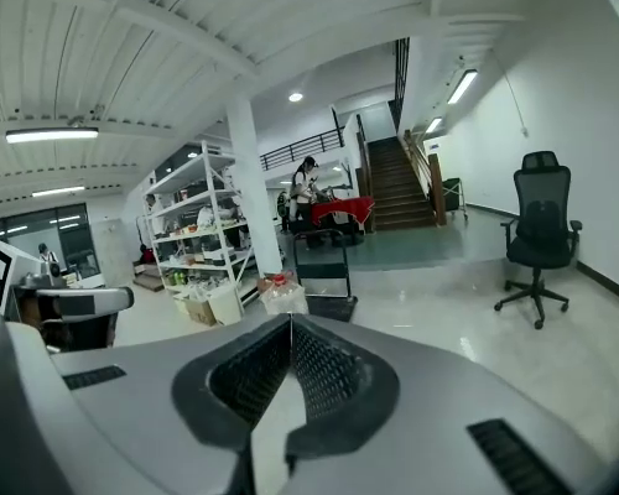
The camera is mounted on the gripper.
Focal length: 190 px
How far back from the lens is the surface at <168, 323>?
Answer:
6.5 feet
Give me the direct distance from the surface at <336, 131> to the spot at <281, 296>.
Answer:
25.9 feet
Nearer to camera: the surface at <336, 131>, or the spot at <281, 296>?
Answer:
the spot at <281, 296>
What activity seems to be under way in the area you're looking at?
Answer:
Someone working at a red-covered table
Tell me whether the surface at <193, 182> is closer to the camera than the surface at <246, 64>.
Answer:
no
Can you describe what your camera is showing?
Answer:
It's a wide-angle view over a grey gripper with black textured fingers, showing a bright white room with shelves, a black office chair, a cart, a staircase and a few people in the background.
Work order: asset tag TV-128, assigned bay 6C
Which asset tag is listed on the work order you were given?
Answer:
The asset tag listed is TV-128.
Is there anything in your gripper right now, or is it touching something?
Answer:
No, the gripper doesn't appear to be holding or touching anything.
